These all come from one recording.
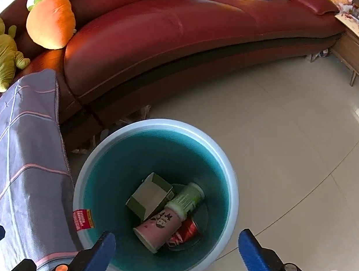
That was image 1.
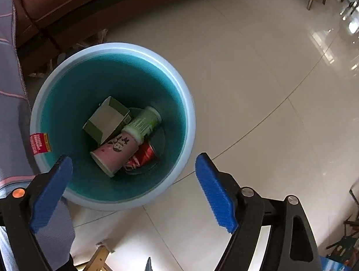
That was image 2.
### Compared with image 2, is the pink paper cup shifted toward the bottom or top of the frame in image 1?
bottom

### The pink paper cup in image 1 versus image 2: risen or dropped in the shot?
dropped

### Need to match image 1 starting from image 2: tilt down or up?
up

